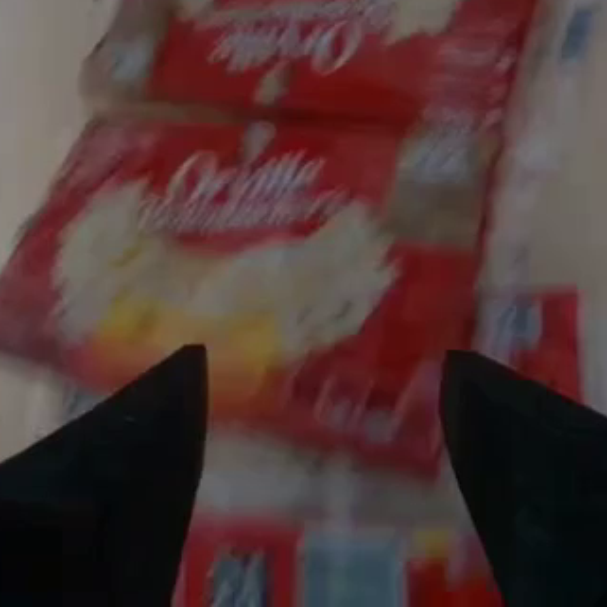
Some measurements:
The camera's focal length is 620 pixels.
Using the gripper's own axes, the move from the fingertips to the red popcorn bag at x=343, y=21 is 1.1 cm right, 6.5 cm up and 12.5 cm forward.
